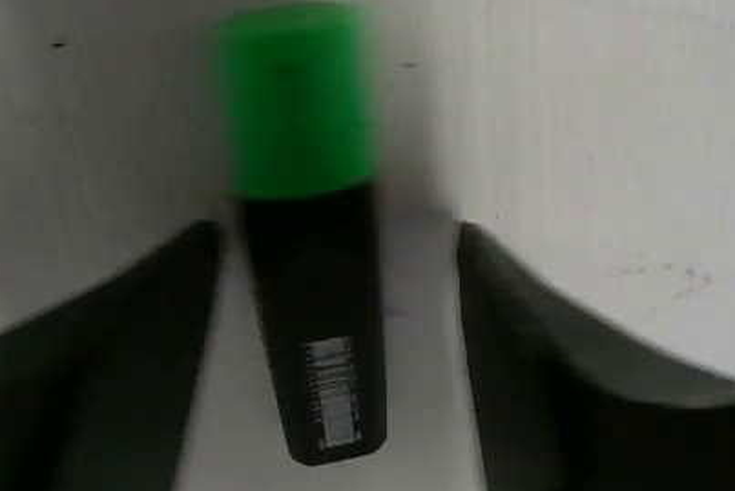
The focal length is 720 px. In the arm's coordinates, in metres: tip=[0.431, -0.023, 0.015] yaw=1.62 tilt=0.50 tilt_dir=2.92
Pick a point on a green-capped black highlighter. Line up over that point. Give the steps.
Green-capped black highlighter: at (294, 59)
Where the gripper would land: (335, 236)
Gap right in the image ~ -0.008 m
Gap up in the image ~ 0.042 m
Image right, in the arm's axes = (cos(yaw), sin(yaw)) = (cos(1.62), sin(1.62)) = (-0.049, 0.999)
Image up, in the arm's axes = (-sin(yaw), cos(yaw)) = (-0.999, -0.049)
Move = gap right * image right + gap up * image up = -0.008 * (-0.049, 0.999) + 0.042 * (-0.999, -0.049) = (-0.042, -0.010) m
Goal = tip + move = (0.431, -0.023) + (-0.042, -0.010) = (0.389, -0.033) m
Length of the move = sqrt((-0.042)**2 + (-0.010)**2) = 0.043 m
Lined up to begin with (within 0.02 m)? 0.043 >= 0.02, so no
